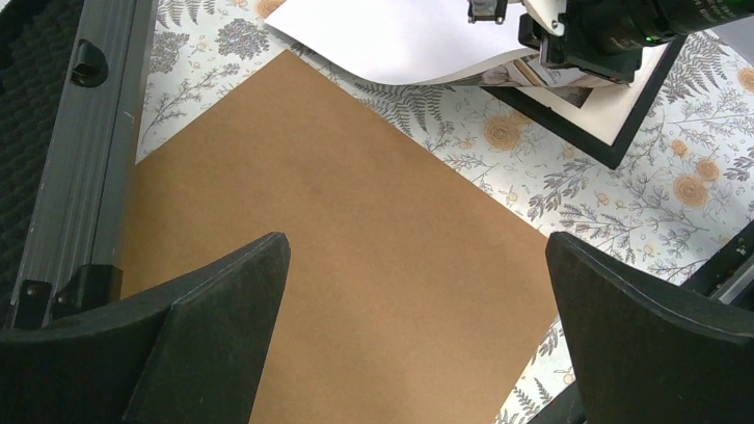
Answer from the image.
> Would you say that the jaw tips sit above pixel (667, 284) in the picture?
yes
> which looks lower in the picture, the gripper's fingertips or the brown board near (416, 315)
the brown board near (416, 315)
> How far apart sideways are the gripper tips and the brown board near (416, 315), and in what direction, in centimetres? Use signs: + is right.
-0.7
